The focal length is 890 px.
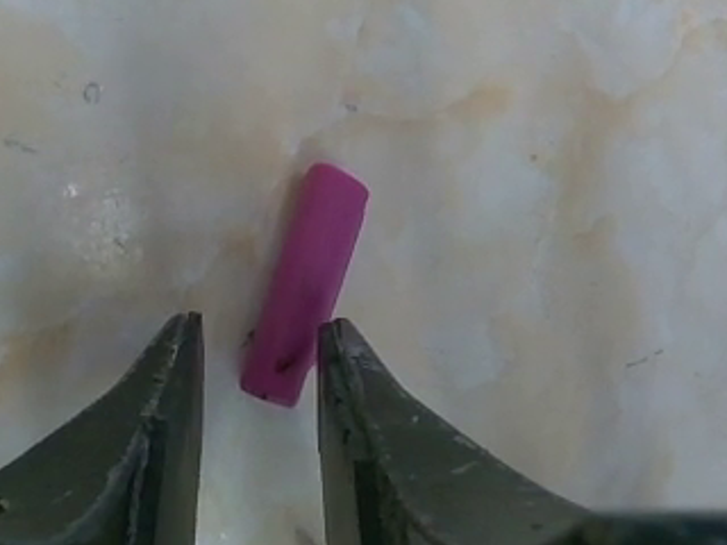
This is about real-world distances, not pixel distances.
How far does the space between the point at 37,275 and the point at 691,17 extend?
16.2 centimetres

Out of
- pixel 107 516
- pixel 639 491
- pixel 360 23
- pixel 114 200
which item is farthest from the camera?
pixel 639 491

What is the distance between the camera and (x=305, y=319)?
0.16m

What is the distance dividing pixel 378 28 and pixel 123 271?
6.7 centimetres

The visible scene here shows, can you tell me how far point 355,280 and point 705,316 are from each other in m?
0.10

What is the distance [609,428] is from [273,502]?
88mm

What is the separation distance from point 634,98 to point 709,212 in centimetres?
3.8

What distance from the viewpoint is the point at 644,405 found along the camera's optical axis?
0.721 feet

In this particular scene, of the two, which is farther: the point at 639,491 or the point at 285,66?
the point at 639,491

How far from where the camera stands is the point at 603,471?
215 millimetres

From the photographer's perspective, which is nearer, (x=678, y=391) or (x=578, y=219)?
(x=578, y=219)

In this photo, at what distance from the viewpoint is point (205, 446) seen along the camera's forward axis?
157mm

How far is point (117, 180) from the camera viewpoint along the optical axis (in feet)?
0.47

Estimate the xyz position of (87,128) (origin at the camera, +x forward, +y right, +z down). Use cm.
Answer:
(13.9, -4.5, -2.3)

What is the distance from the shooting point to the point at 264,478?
0.16 meters

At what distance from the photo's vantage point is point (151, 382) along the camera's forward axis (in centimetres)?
11.1

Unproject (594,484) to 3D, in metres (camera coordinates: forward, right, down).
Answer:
(0.213, 0.052, 0.048)

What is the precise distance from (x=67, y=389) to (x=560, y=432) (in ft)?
0.37

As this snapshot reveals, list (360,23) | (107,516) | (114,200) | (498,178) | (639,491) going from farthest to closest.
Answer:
1. (639,491)
2. (498,178)
3. (360,23)
4. (114,200)
5. (107,516)

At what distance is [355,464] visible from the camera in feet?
0.29

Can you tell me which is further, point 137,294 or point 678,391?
point 678,391

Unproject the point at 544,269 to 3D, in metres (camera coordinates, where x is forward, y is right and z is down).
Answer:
(0.197, 0.038, -0.001)

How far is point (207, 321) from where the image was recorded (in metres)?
0.15
